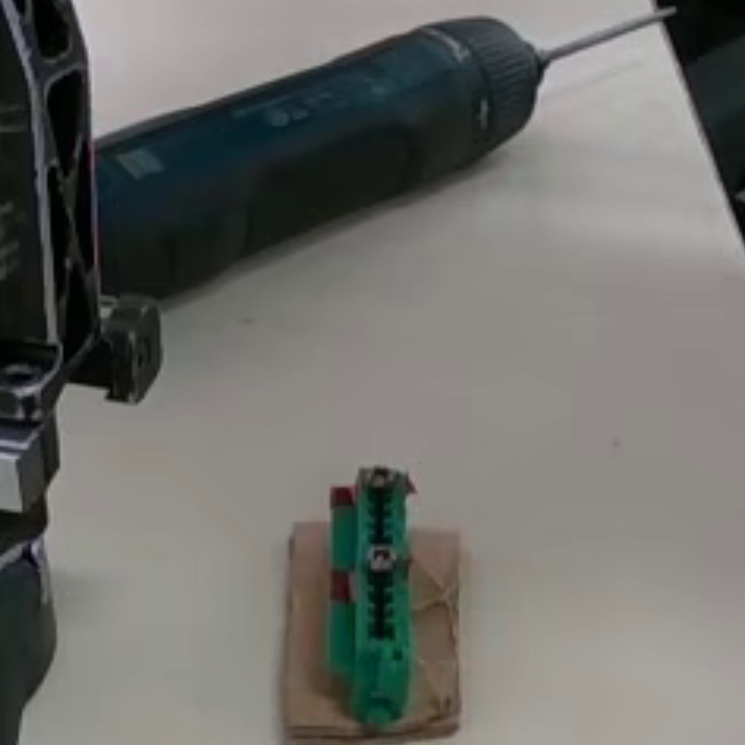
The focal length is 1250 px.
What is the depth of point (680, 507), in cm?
24.1
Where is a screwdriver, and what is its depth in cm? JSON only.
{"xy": [215, 180], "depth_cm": 29.1}
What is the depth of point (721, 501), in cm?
24.3
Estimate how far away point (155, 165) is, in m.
0.285
